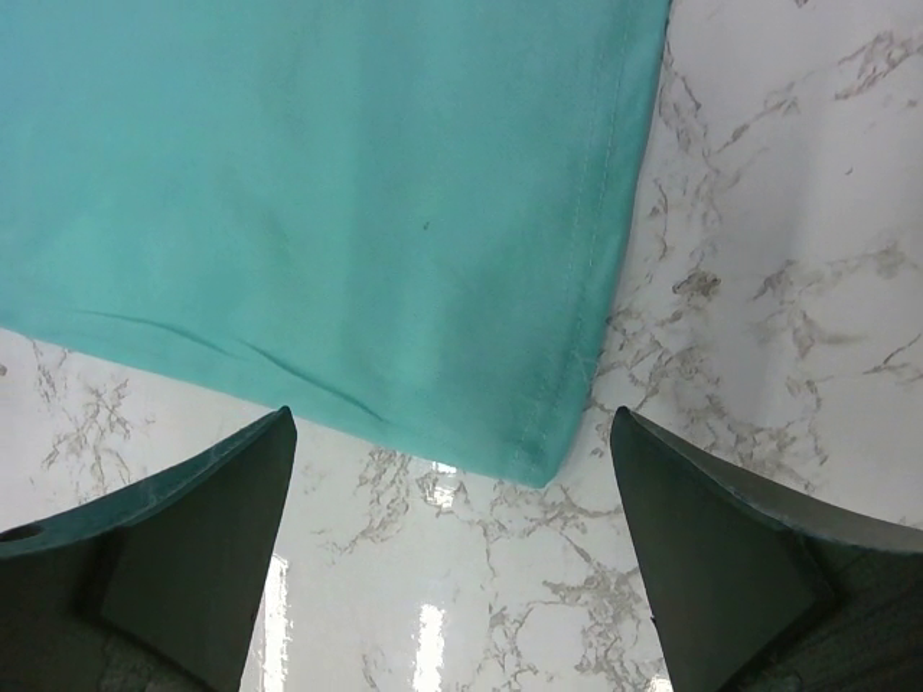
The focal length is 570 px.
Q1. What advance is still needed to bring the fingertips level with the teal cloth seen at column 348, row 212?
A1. 9.3 centimeters

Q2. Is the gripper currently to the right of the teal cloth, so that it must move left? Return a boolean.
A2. true

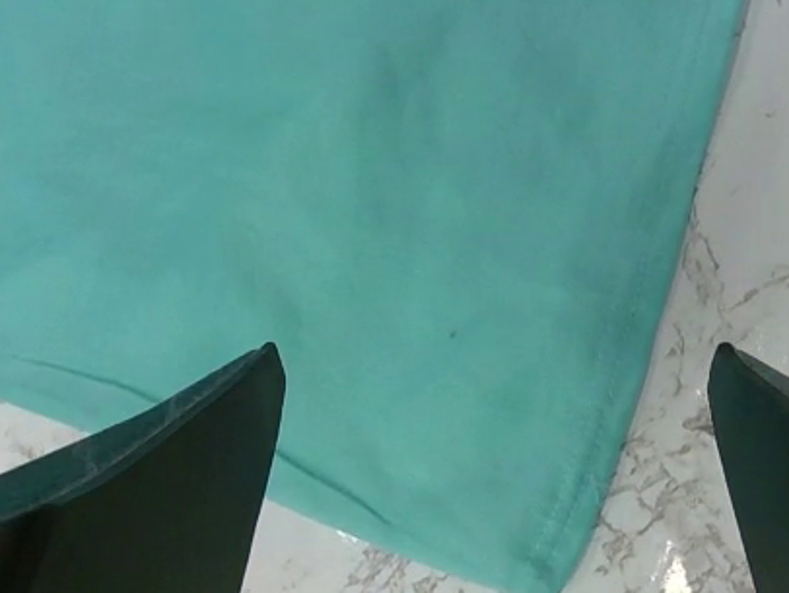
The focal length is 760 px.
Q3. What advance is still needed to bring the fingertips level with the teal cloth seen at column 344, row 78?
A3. 14.7 centimeters

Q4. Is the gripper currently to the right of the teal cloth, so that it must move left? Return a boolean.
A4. true

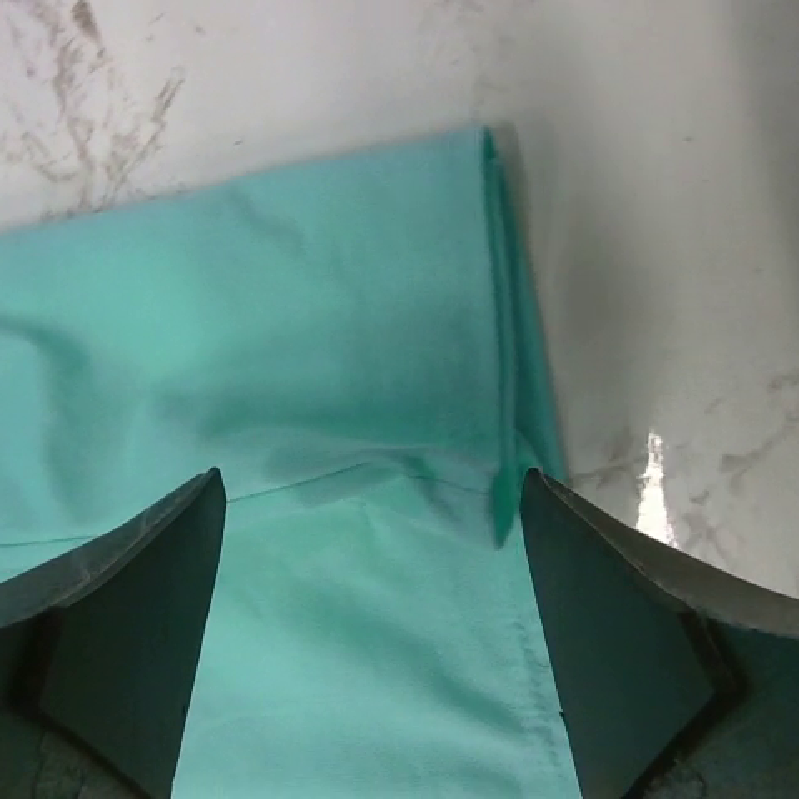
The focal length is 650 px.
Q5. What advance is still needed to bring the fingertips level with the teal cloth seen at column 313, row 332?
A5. 6.6 centimeters

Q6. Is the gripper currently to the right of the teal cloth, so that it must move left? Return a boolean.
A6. true

